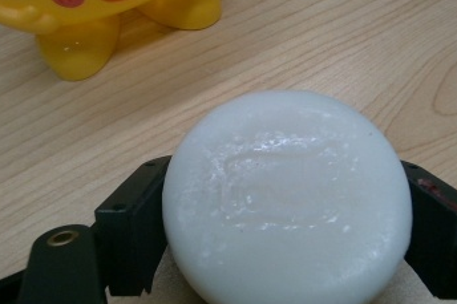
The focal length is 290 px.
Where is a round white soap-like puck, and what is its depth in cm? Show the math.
Pixel: (286, 197)
Edges: (164, 204), (409, 204)
Size in pixels = 409 - 164 = 245 px
Real size: about 5.7 cm
Depth = focal length * real size / size in pixels = 290 * 5.7 / 245 = 6.7 cm
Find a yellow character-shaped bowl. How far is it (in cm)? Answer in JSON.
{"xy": [71, 17], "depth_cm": 10.3}
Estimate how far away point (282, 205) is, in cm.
6.3
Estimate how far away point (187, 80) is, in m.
0.131
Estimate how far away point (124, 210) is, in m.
0.064
